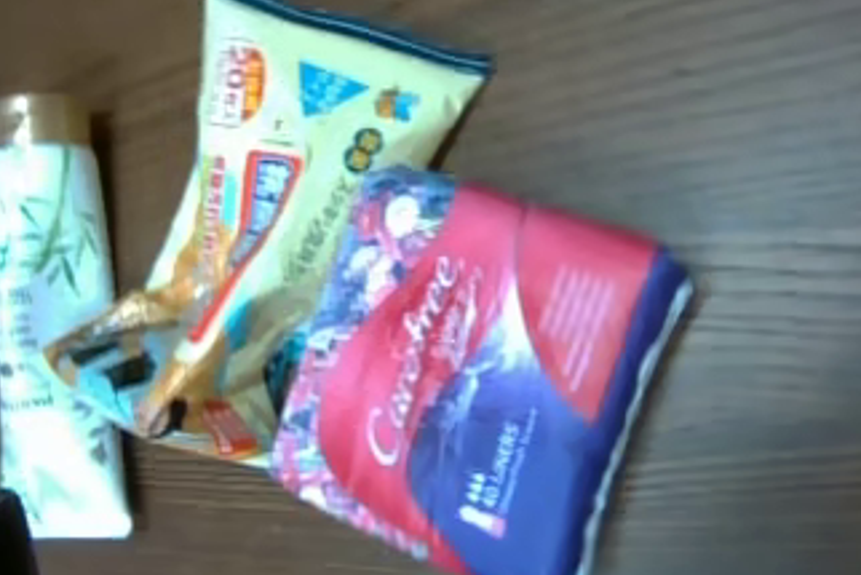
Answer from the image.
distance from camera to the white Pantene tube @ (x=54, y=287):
41 centimetres
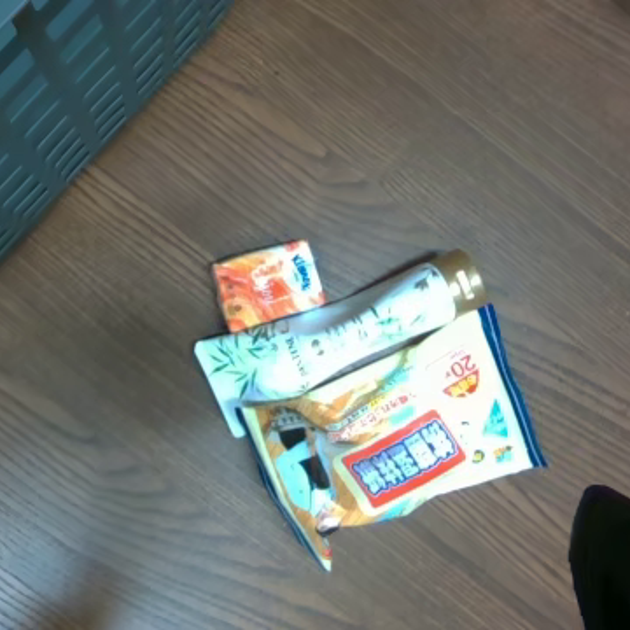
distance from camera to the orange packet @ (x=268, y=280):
42 centimetres
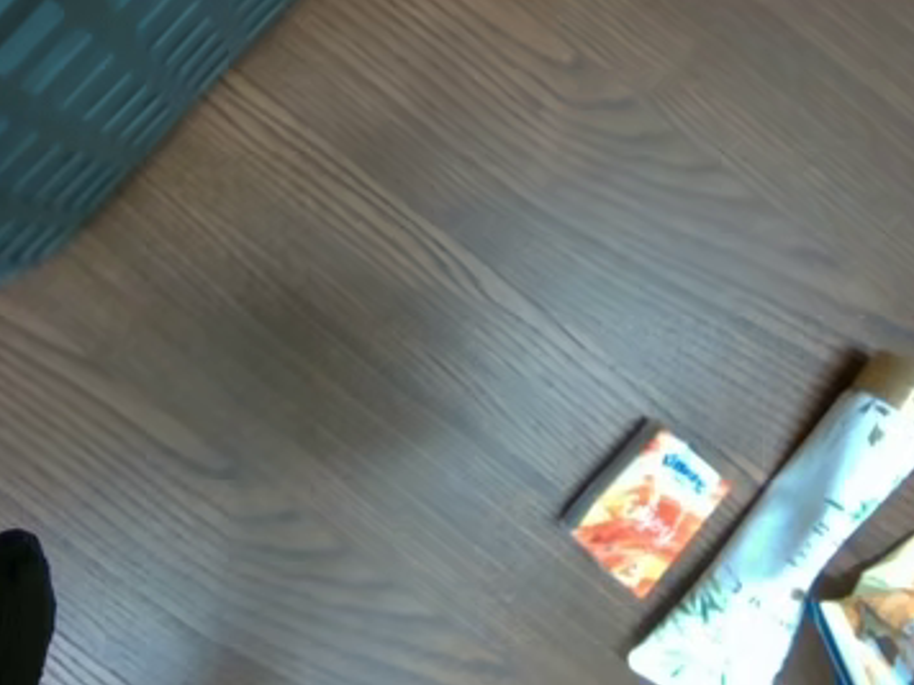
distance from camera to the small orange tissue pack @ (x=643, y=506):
42 centimetres
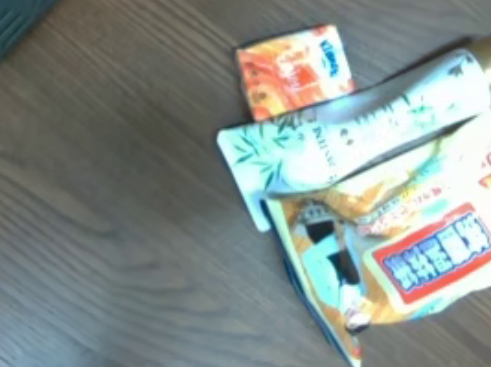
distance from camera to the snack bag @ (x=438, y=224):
42 centimetres
